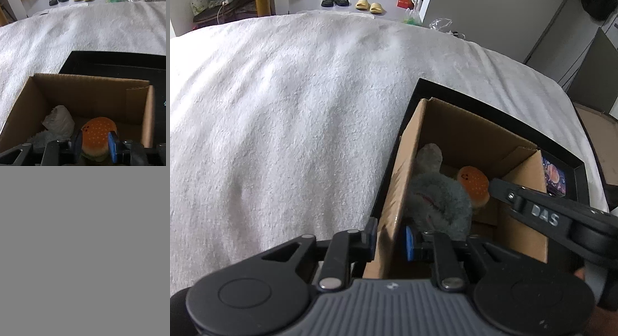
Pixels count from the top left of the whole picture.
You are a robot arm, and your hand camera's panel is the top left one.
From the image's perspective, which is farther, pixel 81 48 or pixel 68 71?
pixel 81 48

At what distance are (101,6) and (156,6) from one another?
0.179 metres

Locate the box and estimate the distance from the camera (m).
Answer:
[91, 91], 0.176 m

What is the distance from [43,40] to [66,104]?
294 mm

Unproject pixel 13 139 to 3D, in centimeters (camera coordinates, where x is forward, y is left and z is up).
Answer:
(15.7, 7.8, -6.0)

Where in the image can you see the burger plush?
(98,136)

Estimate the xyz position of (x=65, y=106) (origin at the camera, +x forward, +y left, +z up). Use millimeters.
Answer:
(213, 23, -31)

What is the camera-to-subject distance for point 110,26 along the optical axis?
1.322 feet

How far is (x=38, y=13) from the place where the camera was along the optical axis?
1.647m

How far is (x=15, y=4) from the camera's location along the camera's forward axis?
1437 millimetres

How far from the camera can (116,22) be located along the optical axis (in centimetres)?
41.0

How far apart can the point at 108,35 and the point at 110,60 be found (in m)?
0.118

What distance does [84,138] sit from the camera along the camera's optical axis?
177 mm

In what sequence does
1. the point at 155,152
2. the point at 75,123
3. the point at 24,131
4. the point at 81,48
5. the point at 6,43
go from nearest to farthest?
the point at 155,152, the point at 24,131, the point at 75,123, the point at 81,48, the point at 6,43

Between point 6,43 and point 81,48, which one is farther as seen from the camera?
point 6,43

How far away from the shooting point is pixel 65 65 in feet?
0.947

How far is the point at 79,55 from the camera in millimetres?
304

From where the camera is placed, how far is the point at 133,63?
0.275 meters

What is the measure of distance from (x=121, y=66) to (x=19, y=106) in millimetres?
191
